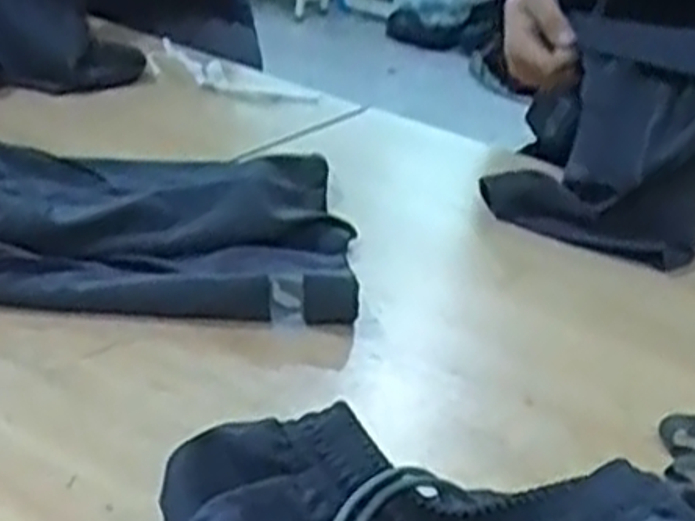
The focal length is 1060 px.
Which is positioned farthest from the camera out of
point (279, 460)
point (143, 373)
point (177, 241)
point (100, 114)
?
point (100, 114)

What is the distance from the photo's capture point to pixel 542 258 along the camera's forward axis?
2.916 ft

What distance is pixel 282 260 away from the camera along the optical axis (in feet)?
2.569

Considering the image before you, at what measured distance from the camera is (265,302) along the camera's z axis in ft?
2.472

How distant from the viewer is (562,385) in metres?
0.728

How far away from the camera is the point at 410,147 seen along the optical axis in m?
1.222

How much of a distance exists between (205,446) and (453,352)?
0.276 meters

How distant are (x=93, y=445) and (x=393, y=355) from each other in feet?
0.742

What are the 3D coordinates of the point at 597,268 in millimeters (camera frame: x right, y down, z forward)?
(210, 6, 897)

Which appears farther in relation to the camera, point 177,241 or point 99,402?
point 177,241

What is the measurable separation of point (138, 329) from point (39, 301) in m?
0.074

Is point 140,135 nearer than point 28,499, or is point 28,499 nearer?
point 28,499

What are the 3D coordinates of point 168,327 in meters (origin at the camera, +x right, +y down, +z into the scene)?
(-0.124, 0.046, 0.733)

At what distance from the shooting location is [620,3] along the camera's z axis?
1.185 m

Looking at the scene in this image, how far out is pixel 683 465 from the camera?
66.6cm

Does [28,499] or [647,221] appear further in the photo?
[647,221]

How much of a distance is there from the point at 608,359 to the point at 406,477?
0.995 ft

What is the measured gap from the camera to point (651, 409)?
0.728m

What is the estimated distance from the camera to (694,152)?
3.063 feet

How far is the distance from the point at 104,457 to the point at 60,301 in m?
0.170

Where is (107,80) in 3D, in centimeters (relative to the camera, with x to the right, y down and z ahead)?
(-25.8, -19.3, 113.1)

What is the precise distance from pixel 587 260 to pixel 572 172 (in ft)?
0.391

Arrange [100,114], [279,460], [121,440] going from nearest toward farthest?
[279,460]
[121,440]
[100,114]
